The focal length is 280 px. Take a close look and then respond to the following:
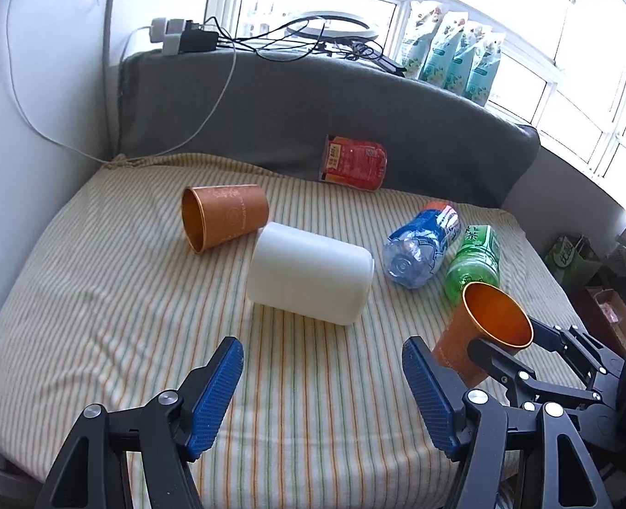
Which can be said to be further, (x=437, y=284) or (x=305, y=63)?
(x=305, y=63)

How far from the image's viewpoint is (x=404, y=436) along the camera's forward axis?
181 millimetres

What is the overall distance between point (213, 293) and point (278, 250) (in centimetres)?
8.8

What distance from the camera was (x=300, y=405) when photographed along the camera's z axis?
0.193m

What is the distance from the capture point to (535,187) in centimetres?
50.4

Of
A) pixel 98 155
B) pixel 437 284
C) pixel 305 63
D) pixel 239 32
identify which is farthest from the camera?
pixel 239 32

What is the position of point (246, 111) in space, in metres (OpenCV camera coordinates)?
(-0.109, -0.232, 0.411)

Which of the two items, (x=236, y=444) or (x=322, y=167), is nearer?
(x=236, y=444)

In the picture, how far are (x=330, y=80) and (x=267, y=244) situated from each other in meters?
0.319

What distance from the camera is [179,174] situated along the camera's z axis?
405 millimetres

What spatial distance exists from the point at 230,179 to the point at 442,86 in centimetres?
53.9

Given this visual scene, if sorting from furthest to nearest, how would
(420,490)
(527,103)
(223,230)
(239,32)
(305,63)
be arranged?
(527,103), (239,32), (305,63), (223,230), (420,490)

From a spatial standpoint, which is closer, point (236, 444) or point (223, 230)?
point (236, 444)

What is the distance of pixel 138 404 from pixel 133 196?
0.300 m

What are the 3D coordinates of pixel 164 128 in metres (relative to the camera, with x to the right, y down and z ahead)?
(-0.267, -0.226, 0.420)

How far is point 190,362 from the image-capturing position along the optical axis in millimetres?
202

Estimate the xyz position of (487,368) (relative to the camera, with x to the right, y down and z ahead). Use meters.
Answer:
(0.114, 0.074, 0.149)

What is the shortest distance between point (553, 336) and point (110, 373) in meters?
0.367

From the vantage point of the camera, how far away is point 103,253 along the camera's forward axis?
26.5 centimetres

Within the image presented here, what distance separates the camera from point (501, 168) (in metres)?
0.480

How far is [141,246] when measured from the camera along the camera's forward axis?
0.938ft

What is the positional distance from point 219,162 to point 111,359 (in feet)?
1.177

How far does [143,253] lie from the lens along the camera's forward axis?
0.916 ft
